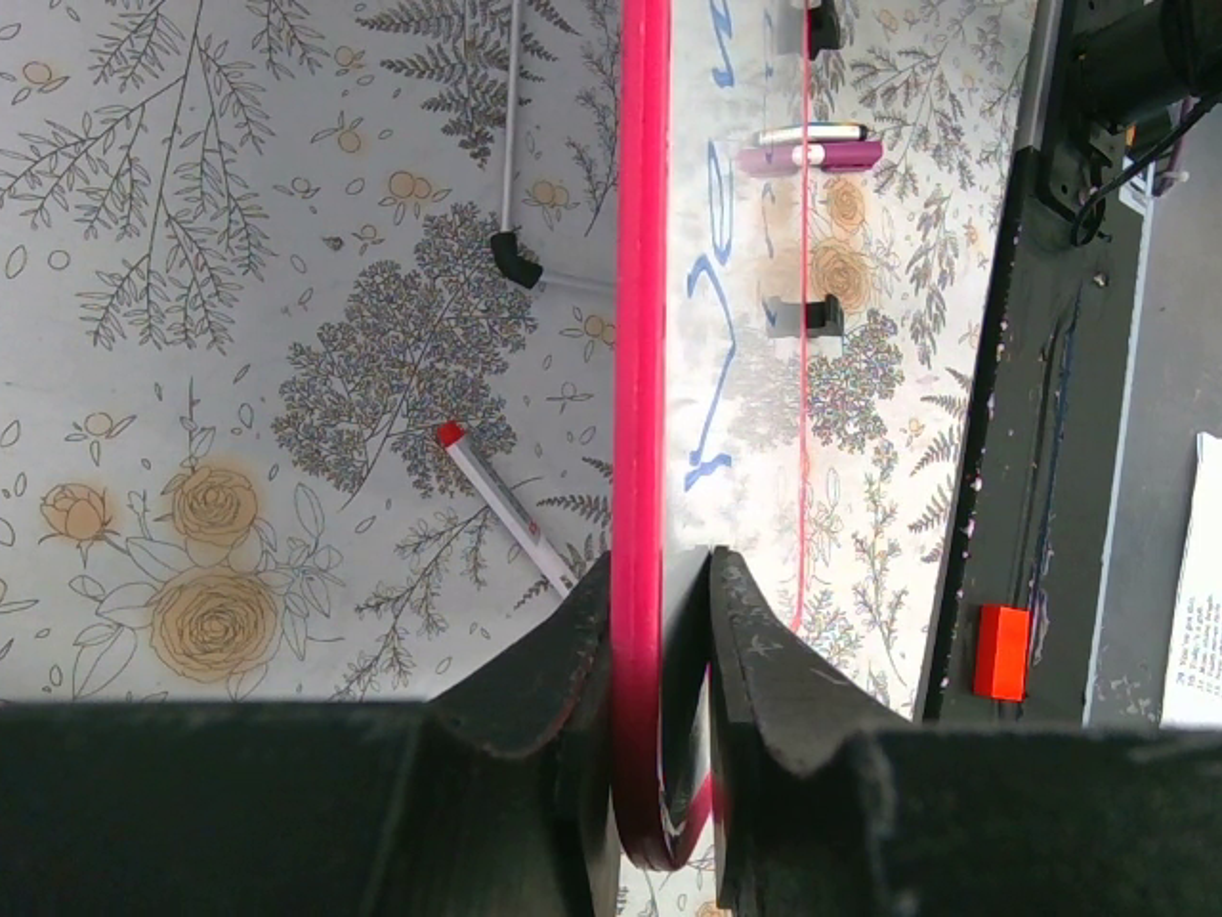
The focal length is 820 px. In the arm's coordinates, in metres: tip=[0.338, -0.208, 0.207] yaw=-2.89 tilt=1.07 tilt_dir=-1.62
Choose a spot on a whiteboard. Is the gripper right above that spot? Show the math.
Whiteboard: at (640, 287)
Going straight down, the gripper lands at: (438, 567)
Gap right in the picture ≈ -0.027 m, after correcting for the viewing angle (in raw pixels, the point is right of the landing spot)
Gap up in the picture ≈ 0.035 m
Picture right, in the arm's axes = (cos(yaw), sin(yaw)) = (cos(-2.89), sin(-2.89)) = (-0.969, -0.249)
Picture up, in the arm's axes = (-sin(yaw), cos(yaw)) = (0.249, -0.969)
Move = gap right × picture right + gap up × picture up = -0.027 × (-0.969, -0.249) + 0.035 × (0.249, -0.969) = (0.035, -0.027) m
Goal = tip + move = (0.338, -0.208) + (0.035, -0.027) = (0.373, -0.235) m
Length of the move = √(0.035² + (-0.027)²) = 0.044 m
Lined up (within 0.02 m)? 0.044 ≥ 0.02, so no
